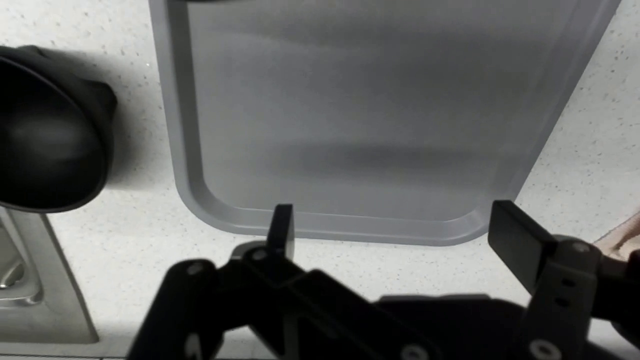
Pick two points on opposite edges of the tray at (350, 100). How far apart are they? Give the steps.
True size ≈ 30.8 cm
Opposite edges: (167, 123), (555, 123)
Apparent size = 555 - 167 = 388 px
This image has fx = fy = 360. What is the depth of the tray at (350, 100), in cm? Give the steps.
Depth = focal length · true size / apparent size = 360 · 30.8 / 388 = 28.6 cm
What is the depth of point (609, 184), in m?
0.350
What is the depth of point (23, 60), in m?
0.214
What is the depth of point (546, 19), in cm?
25.8
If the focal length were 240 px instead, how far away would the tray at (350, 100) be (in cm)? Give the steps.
Depth = focal length · true size / apparent size = 240 · 30.8 / 388 = 19.1 cm
